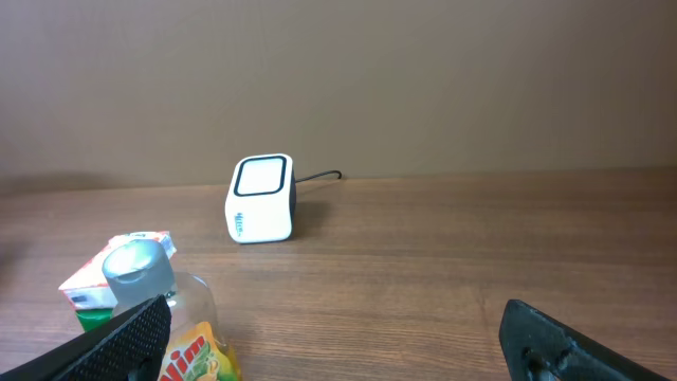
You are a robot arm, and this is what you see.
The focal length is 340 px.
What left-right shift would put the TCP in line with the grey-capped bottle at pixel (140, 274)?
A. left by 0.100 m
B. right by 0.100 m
A

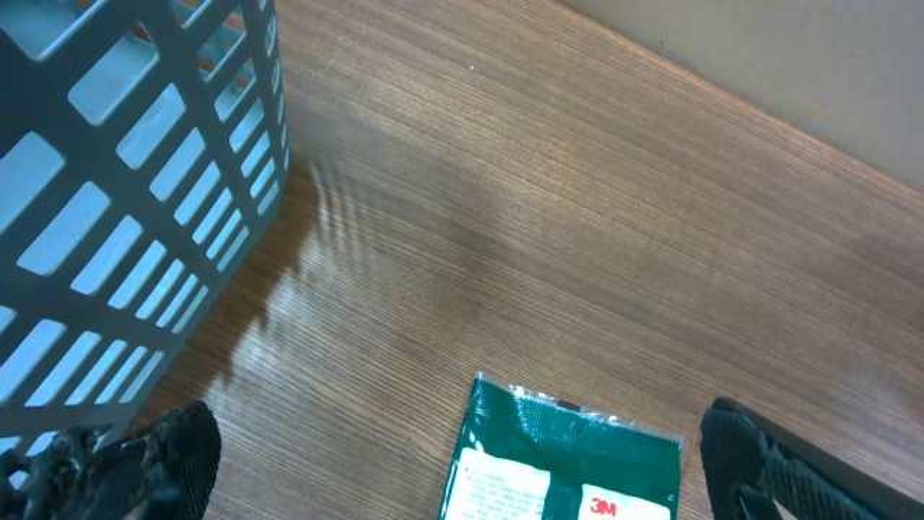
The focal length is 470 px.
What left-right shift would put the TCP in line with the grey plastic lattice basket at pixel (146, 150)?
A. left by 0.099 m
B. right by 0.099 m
A

